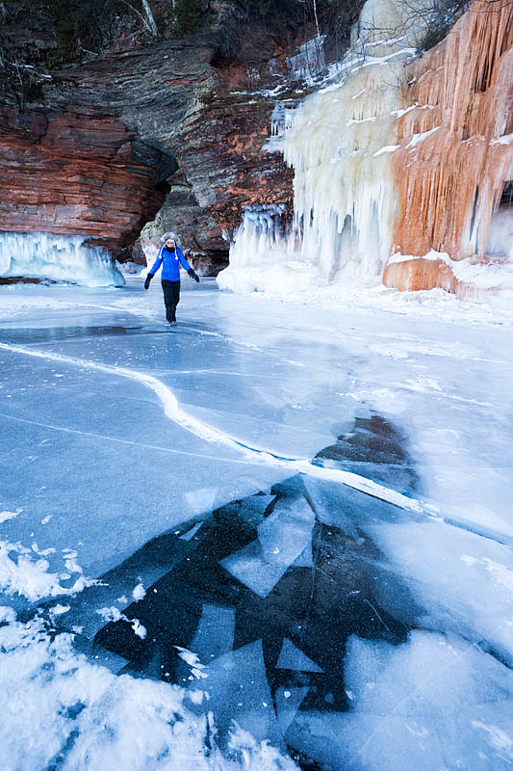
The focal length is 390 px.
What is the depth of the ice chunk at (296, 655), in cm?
86.7
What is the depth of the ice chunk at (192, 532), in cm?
127.1
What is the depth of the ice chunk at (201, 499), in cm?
144.7
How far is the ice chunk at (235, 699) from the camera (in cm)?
79.0
